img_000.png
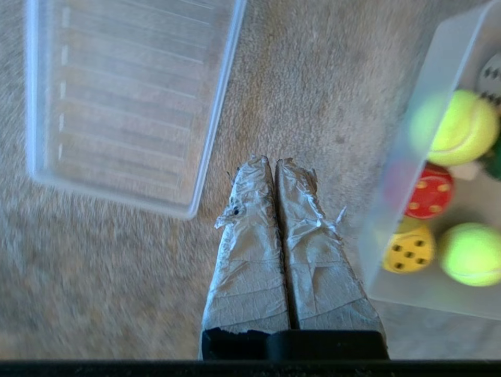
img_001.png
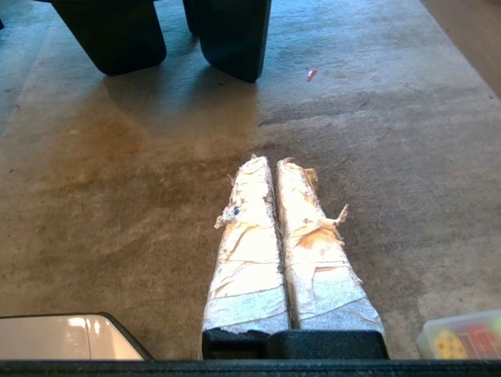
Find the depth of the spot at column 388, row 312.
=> around 0.678m
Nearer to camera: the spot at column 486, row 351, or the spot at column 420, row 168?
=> the spot at column 486, row 351
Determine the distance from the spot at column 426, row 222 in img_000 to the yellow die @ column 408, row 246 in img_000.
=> around 0.059m
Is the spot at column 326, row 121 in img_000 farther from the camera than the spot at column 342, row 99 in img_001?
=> no
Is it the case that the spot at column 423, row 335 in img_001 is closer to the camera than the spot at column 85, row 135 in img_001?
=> yes
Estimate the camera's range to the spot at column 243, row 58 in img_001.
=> around 1.025m
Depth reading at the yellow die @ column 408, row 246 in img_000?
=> around 0.330m
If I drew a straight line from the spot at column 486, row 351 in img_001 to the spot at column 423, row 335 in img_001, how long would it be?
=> around 0.101m
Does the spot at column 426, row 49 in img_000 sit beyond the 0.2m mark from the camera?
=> yes
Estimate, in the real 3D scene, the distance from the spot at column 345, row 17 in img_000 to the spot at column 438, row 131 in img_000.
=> around 0.132m
